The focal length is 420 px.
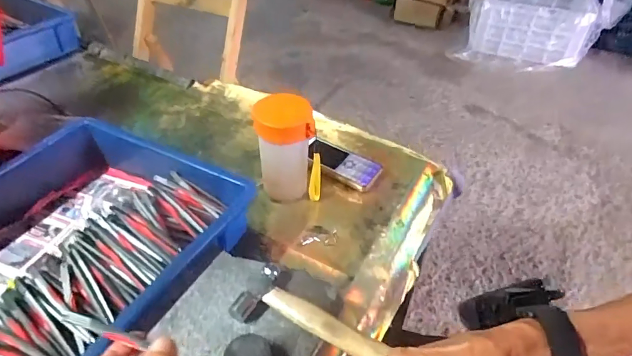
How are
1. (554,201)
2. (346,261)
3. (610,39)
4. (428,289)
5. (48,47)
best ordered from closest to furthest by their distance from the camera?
1. (346,261)
2. (48,47)
3. (428,289)
4. (554,201)
5. (610,39)

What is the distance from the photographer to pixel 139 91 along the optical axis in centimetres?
77.4

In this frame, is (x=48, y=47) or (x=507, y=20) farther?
(x=507, y=20)

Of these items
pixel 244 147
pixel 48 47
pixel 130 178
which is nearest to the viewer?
pixel 130 178

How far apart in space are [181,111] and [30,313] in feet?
1.389

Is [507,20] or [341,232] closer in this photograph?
[341,232]

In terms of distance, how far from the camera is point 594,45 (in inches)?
80.41

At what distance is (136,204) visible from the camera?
469mm

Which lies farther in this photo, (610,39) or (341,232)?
(610,39)

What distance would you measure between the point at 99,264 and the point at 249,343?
18.2 centimetres

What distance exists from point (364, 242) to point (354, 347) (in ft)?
0.621

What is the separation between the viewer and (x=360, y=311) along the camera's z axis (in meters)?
0.479

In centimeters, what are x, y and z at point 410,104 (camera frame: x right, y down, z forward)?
(36.8, -28.7, 165.6)

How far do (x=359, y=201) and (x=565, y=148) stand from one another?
3.918 feet

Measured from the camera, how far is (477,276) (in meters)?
1.135

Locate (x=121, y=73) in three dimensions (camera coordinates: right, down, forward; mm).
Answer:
(-381, -204, 827)

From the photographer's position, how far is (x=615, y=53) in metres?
2.071

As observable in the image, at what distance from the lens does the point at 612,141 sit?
146.9cm

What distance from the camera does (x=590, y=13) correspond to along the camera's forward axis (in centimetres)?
191.9

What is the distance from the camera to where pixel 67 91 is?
2.557ft

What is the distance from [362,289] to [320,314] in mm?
134

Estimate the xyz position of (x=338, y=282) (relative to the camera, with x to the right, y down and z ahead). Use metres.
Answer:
(0.026, 0.118, 0.480)

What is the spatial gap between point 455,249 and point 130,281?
38.45 inches
